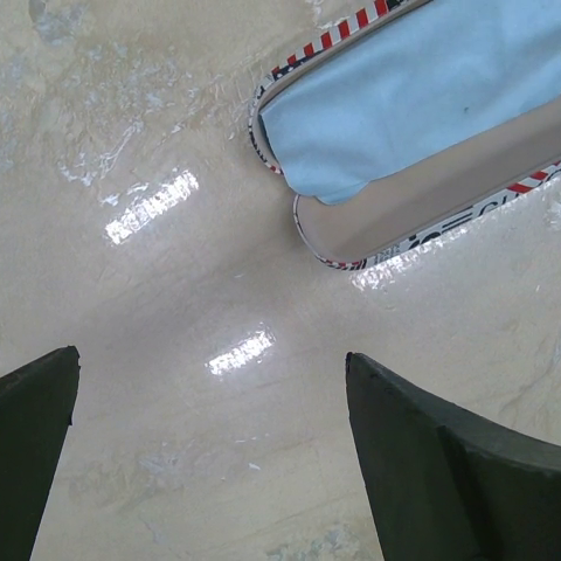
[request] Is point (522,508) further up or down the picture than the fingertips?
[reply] down
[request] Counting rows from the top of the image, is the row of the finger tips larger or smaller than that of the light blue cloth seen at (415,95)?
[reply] larger
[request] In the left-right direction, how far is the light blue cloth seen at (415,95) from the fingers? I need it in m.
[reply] right: 0.093 metres
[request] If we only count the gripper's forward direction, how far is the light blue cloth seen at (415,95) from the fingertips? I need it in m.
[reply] 0.125 metres
